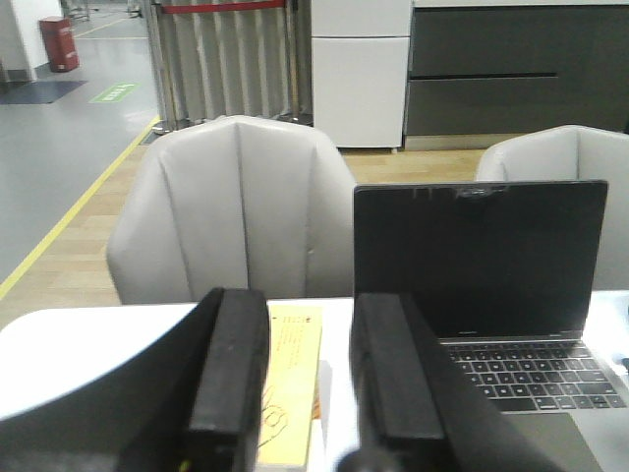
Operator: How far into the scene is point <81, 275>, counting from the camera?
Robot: Maybe 2021 mm.
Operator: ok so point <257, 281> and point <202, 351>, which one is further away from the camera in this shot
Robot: It would be point <257, 281>.
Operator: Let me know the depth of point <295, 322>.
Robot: The depth is 572 mm.
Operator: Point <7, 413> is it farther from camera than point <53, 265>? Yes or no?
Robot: No.
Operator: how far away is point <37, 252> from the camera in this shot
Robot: Estimated at 2181 mm.
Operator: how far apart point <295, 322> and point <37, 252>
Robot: Looks like 2020 mm.
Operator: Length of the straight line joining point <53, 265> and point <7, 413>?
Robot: Looks like 1725 mm.
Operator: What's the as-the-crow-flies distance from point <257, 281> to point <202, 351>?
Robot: My estimate is 908 mm.
